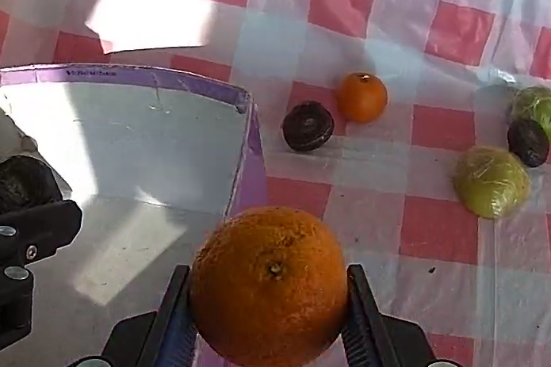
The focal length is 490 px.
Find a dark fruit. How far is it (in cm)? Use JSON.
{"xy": [308, 126], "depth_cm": 39.1}
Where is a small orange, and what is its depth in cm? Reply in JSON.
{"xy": [268, 277], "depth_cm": 9.9}
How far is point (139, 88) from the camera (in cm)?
30.6
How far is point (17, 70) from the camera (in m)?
0.32
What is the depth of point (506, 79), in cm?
42.5
